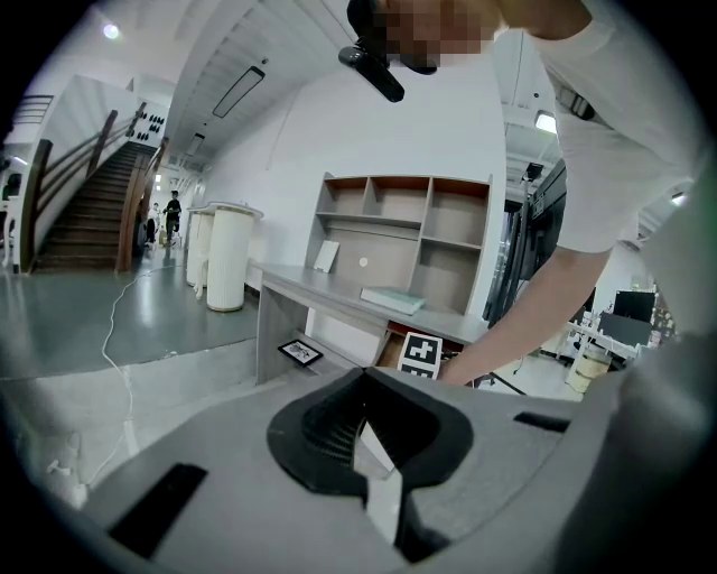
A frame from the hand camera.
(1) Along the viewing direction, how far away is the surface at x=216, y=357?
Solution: 68.0 cm
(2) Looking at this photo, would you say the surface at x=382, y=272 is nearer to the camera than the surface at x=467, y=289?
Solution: no
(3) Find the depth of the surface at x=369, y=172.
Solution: 91.8 cm
